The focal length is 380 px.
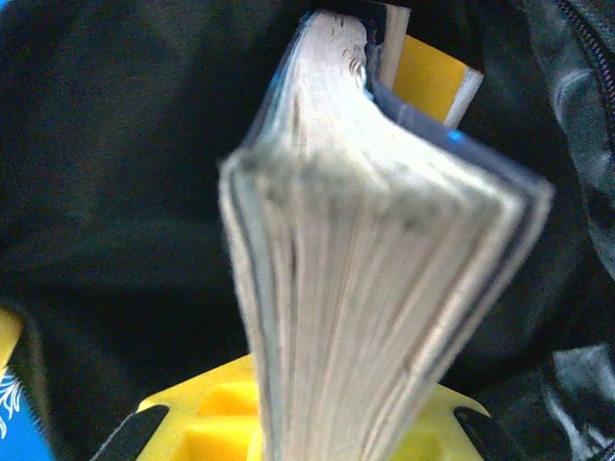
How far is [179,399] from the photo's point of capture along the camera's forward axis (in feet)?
0.216

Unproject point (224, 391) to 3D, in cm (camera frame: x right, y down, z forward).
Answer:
(-1.5, 3.0, 7.0)

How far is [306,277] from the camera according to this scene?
4.0cm

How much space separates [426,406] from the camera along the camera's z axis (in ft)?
0.205

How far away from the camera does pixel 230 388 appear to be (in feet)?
0.233

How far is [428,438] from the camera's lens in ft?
0.184

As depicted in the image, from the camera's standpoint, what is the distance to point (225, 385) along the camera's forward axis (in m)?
0.071

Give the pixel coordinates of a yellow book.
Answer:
[428,77]

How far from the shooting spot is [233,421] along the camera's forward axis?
0.196ft

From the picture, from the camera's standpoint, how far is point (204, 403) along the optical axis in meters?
0.065

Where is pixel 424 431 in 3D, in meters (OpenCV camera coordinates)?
(0.018, 0.031, 0.057)
